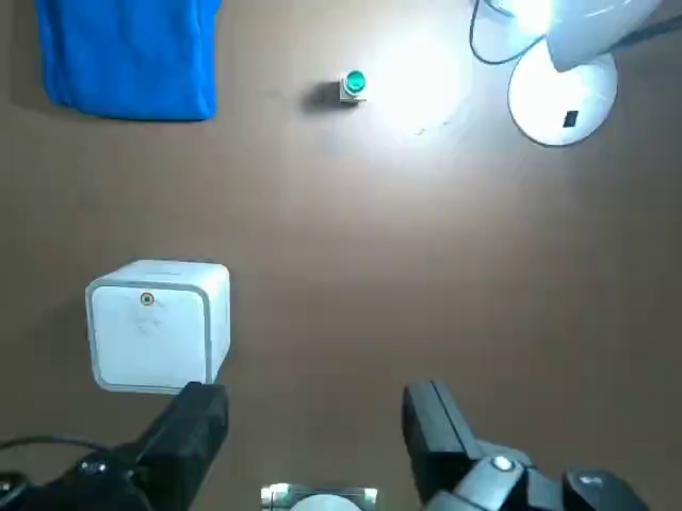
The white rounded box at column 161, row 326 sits 501 mm from the camera.
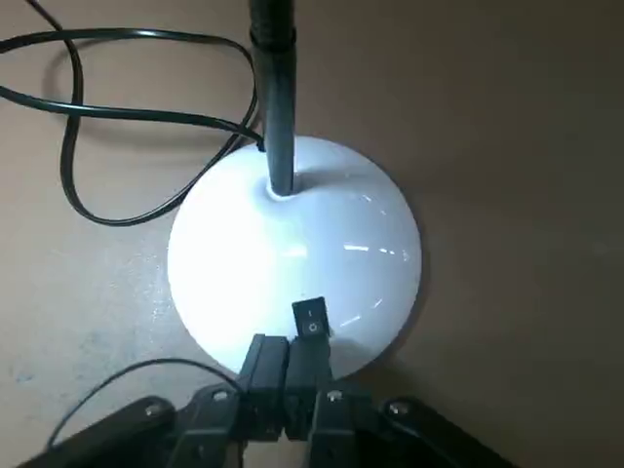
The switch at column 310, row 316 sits 179 mm from the camera.
